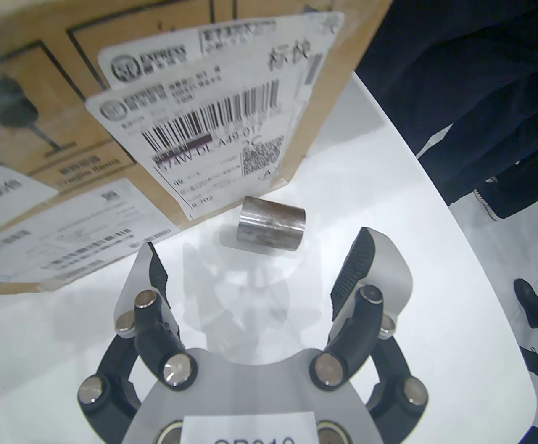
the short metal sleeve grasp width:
49 mm
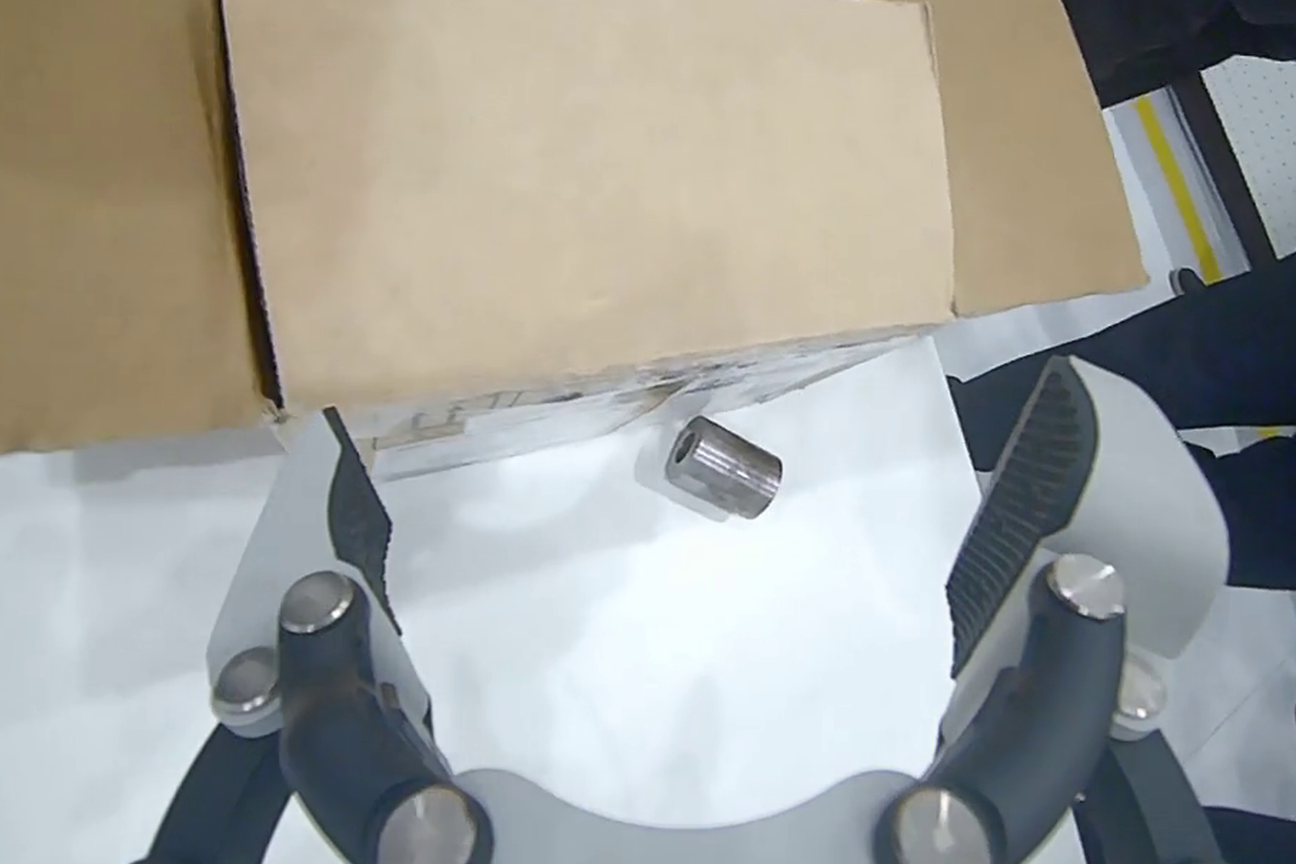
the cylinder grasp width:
36 mm
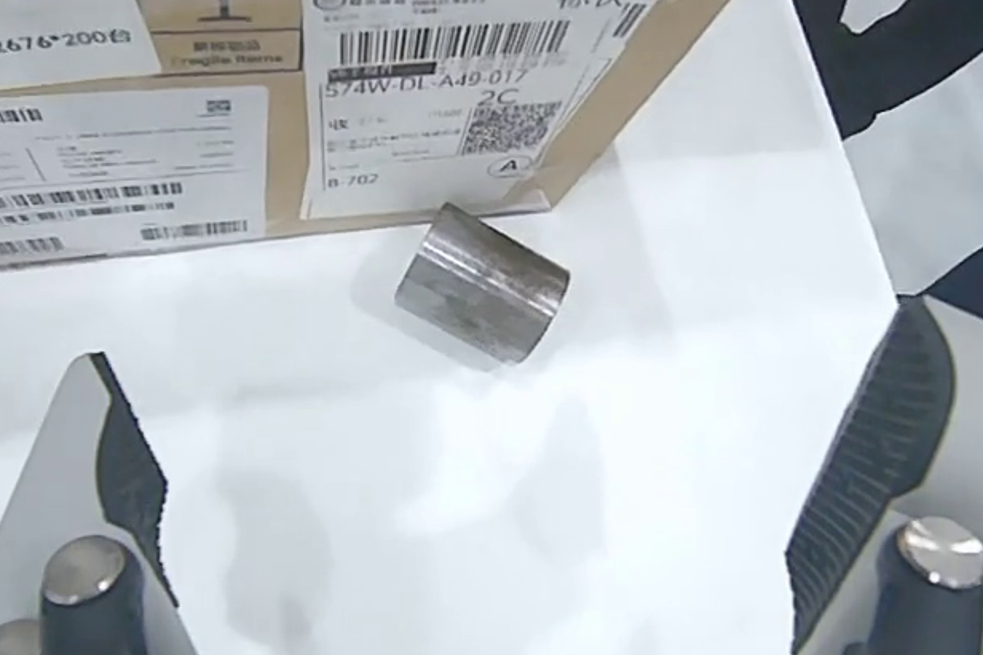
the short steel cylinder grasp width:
48 mm
